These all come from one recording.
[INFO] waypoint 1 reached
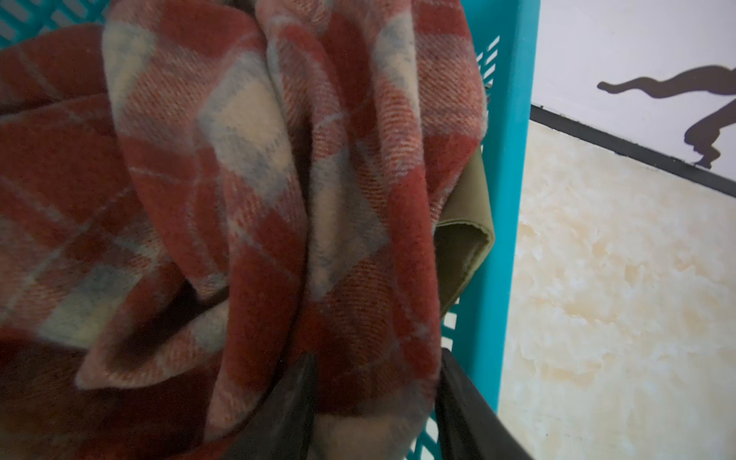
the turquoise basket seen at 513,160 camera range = 11.8 cm
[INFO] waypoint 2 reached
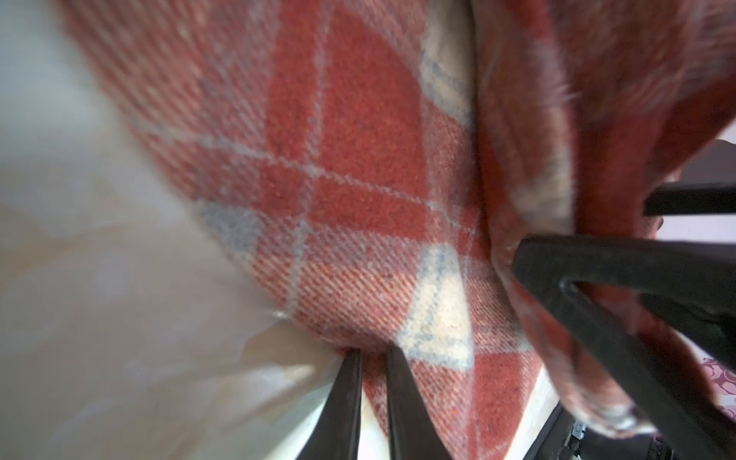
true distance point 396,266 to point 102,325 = 7.0 cm
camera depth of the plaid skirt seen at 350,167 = 6.8 cm
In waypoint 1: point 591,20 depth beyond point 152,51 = 12.2 cm
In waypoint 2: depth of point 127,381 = 5.7 cm
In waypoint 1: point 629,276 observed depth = 23.9 cm
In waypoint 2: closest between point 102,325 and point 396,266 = point 102,325
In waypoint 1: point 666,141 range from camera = 30.2 cm
